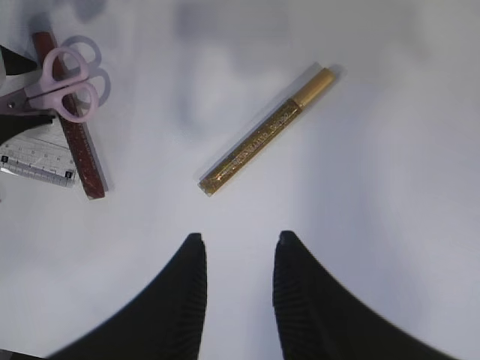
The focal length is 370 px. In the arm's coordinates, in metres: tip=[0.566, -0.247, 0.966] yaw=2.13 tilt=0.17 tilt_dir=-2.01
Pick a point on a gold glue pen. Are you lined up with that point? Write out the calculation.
Gold glue pen: at (266, 135)
Going straight down, the gripper lands at: (253, 138)
Gap right in the image ≈ 0.009 m
Gap up in the image ≈ 0.004 m
Image right, in the arm's axes = (cos(yaw), sin(yaw)) = (cos(2.13), sin(2.13)) = (-0.531, 0.848)
Image up, in the arm's axes = (-sin(yaw), cos(yaw)) = (-0.848, -0.531)
Move = gap right · image right + gap up · image up = 0.009 · (-0.531, 0.848) + 0.004 · (-0.848, -0.531) = (-0.008, 0.006) m
Target = tip + move = (0.566, -0.247) + (-0.008, 0.006) = (0.558, -0.241) m
Distance to move = √((-0.008)² + 0.006²) = 0.010 m
Lined up (within 0.02 m)? 0.010 < 0.02, so yes
